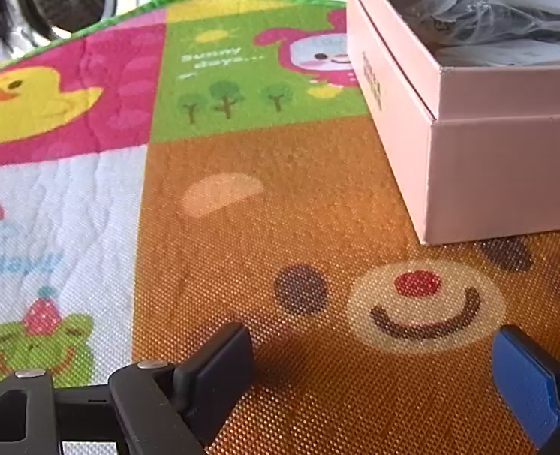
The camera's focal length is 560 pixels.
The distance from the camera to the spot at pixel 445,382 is 154 millimeters.
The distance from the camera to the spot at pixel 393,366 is 161 millimeters.
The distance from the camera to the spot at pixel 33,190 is 257 millimeters.
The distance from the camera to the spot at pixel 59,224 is 234 millimeters.
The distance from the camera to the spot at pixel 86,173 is 267 millimeters.
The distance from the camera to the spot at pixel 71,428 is 94 millimeters.
